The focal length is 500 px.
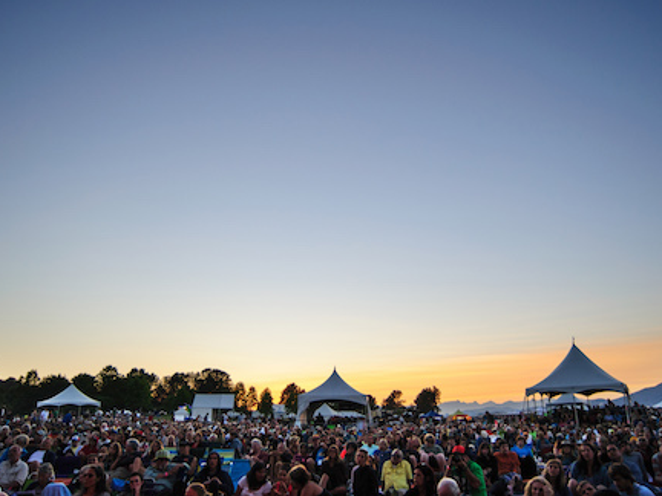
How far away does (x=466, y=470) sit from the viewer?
9.04m

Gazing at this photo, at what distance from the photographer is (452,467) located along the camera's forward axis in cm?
981

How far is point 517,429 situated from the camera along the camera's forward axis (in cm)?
2317

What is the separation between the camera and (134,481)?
9.13 meters

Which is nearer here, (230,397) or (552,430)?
(552,430)

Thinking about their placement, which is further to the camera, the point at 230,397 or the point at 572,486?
the point at 230,397

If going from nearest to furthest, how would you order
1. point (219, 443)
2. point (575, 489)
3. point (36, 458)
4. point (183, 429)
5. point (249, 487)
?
point (575, 489), point (249, 487), point (36, 458), point (219, 443), point (183, 429)

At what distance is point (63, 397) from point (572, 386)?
3380 cm

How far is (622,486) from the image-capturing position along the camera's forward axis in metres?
6.99

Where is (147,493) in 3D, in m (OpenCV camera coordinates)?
(-3.46, 4.68, 9.77)

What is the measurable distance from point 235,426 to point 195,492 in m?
24.5

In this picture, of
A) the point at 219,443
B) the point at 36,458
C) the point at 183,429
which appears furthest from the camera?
the point at 183,429

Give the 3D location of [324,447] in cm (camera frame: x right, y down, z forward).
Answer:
(-18, 592, 1498)

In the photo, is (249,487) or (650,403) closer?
(249,487)

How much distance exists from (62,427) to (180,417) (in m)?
26.2

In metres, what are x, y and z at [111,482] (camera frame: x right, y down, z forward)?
(-4.32, 4.65, 10.17)

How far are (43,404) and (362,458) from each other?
3431 cm

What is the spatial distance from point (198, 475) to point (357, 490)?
3128mm

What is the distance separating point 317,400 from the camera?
104 ft

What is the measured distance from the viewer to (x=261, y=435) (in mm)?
22529

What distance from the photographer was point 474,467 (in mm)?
9308

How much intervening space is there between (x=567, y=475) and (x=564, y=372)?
17.0m

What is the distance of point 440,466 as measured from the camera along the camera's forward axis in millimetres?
9210
